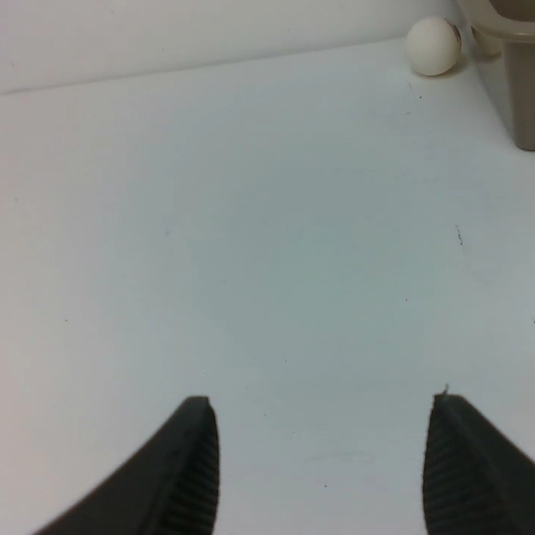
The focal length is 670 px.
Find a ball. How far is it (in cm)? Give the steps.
Position in the image: (435, 41)
Edge pixels: (406, 46), (461, 46)
Apparent size = 461 - 406 = 55 px
Real size ≈ 4.0 cm
Distance from the camera = focal length · real size / apparent size = 670 · 4.0 / 55 = 48.7 cm
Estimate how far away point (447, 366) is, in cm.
30.4
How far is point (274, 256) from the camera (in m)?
0.377
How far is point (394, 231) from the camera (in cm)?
38.1
